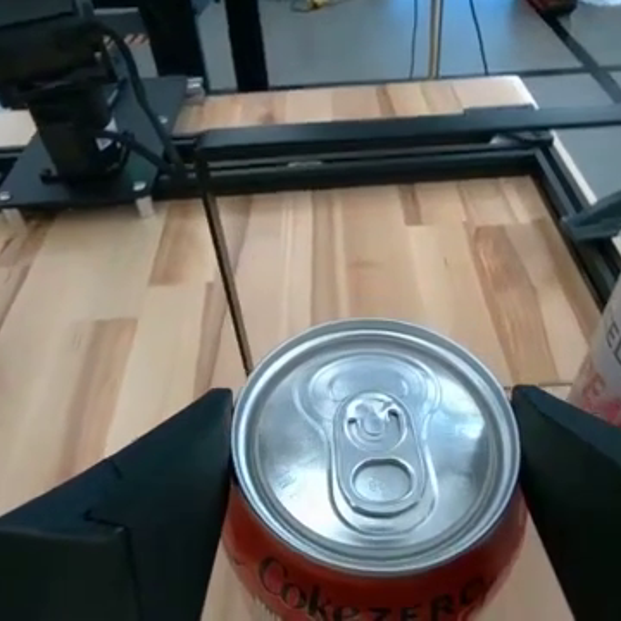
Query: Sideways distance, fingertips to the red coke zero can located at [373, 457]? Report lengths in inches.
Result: 0.1in left
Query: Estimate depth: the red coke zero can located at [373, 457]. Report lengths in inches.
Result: 3.8in
